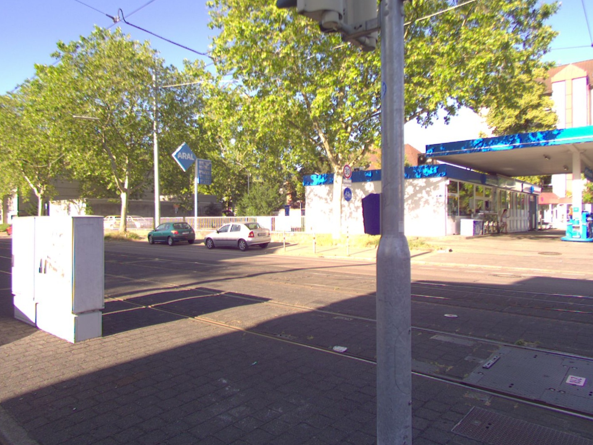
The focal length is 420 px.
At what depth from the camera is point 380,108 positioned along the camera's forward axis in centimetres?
187

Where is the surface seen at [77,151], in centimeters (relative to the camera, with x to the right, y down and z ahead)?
(-1817, -576, 3421)

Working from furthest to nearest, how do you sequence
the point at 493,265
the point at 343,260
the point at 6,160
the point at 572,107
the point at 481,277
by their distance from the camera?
the point at 572,107, the point at 6,160, the point at 343,260, the point at 493,265, the point at 481,277

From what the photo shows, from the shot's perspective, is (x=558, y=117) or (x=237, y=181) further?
(x=237, y=181)

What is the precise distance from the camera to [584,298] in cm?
715

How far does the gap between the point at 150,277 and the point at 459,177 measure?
19765mm

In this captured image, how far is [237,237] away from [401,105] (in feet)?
65.4

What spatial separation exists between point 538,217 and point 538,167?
51.0ft

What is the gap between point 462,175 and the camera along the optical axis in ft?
81.7

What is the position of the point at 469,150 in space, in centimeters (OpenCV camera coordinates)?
(893, -362, 2199)

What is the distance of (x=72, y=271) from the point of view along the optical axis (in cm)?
455

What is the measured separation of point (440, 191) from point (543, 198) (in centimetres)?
3391

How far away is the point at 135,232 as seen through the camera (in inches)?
1405

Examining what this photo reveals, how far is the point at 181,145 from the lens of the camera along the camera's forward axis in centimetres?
3590

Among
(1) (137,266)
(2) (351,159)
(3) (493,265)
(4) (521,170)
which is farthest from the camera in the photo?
(4) (521,170)

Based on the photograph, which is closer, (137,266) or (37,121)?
(137,266)

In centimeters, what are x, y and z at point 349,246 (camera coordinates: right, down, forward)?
(255, 112, 2049)

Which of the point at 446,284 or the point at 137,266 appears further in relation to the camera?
the point at 137,266

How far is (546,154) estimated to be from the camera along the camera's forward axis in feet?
76.9

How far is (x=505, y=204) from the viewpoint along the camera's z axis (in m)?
34.8

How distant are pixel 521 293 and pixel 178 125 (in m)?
30.4

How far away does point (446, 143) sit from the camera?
74.4ft

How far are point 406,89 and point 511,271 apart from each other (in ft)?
39.8
